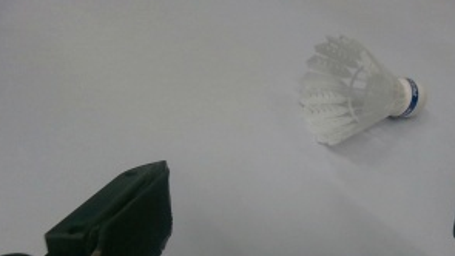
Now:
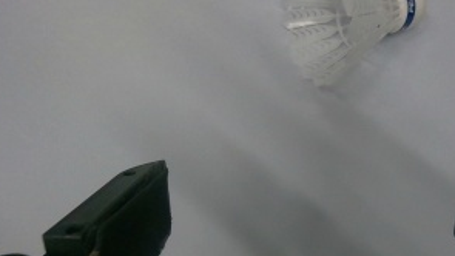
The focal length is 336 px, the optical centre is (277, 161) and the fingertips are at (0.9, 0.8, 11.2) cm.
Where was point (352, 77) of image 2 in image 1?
[363, 148]
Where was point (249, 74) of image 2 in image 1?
[266, 134]
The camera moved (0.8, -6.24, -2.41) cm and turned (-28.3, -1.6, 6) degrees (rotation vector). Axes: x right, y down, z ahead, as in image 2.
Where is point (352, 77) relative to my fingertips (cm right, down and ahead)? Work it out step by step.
Match in image 1: (363, 148)
Lens distortion: small
Corrected for the turn = (363, 148) rotated by (28.3, 1.6, -6) degrees = (377, -50)
Disparity in y = -50 − 77 = -127 px
Pixels from centre = -50 − 161 = -211 px
Depth = (focal length × move down − pixels from centre × move ahead) / disparity = (336 × (-6.24) − (-211) × (-2.41)) / (-127) = (-2096.64 − 508.51) / (-127) = -2605.15 / (-127) = 20.5 cm
Right of the camera = (x − centre x) × depth / focal length = (352 − 277) × 20.5 / 336 = 4.6 cm
Down from the camera = (y − centre y) × depth / focal length = (77 − 161) × 20.5 / 336 = -5.1 cm
From the fingertips = (right, down, depth) − fingertips = (4.6, -5.1, 20.5) − (0.9, 0.8, 11.2) = (3.7, -5.9, 9.3) cm
Is that point where the fingertips would close? no
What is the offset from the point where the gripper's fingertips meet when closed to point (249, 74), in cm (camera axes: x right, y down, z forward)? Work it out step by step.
Match in image 1: (266, 134)
Lens distortion: small
Corrected for the turn = (266, 134) rotated by (28.3, 1.6, -6) degrees = (261, -55)
Disparity in y = -55 − 74 = -129 px
Pixels from centre = -55 − 161 = -216 px
Depth = (focal length × move down − pixels from centre × move ahead) / disparity = (336 × (-6.24) − (-216) × (-2.41)) / (-129) = (-2096.64 − 520.56) / (-129) = -2617.2 / (-129) = 20.3 cm
Right of the camera = (x − centre x) × depth / focal length = (249 − 277) × 20.3 / 336 = -1.7 cm
Down from the camera = (y − centre y) × depth / focal length = (74 − 161) × 20.3 / 336 = -5.3 cm
From the fingertips = (right, down, depth) − fingertips = (-1.7, -5.3, 20.3) − (0.9, 0.8, 11.2) = (-2.6, -6.1, 9.1) cm
Is that point where the fingertips would close? no
